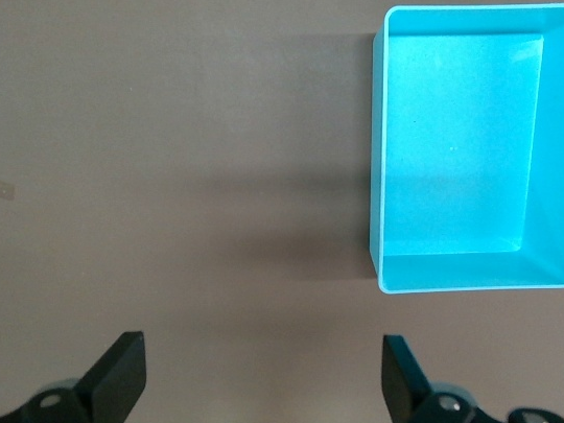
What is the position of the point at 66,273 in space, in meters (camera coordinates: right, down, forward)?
(-0.308, 0.088, 0.586)

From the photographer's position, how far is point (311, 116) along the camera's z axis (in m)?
0.527

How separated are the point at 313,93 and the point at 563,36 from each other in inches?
12.05

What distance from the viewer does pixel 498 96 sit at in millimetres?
516

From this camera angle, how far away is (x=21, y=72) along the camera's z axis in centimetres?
51.8

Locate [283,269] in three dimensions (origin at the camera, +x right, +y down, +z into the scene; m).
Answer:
(0.002, 0.083, 0.581)

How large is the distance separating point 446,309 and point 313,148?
1.015 feet

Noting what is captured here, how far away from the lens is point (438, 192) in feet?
1.803

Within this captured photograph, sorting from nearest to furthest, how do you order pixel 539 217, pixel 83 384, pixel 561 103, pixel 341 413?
pixel 83 384
pixel 561 103
pixel 539 217
pixel 341 413

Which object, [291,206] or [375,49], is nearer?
[375,49]

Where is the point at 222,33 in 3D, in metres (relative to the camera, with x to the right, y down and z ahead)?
(-0.074, -0.224, 0.504)

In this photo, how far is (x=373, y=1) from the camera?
491mm

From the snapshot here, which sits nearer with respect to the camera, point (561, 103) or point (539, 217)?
point (561, 103)

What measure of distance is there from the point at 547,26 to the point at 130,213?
23.03 inches

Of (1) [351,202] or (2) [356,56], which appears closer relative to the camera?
(2) [356,56]

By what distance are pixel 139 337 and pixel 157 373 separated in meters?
0.537

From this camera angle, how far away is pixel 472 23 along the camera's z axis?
1.483 ft

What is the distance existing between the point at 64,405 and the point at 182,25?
1.609 ft

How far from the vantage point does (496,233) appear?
1.843 ft

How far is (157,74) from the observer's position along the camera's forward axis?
20.34 inches

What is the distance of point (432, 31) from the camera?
19.24 inches

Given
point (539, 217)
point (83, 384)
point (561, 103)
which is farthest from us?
point (539, 217)

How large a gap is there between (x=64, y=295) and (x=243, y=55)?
1.392 ft
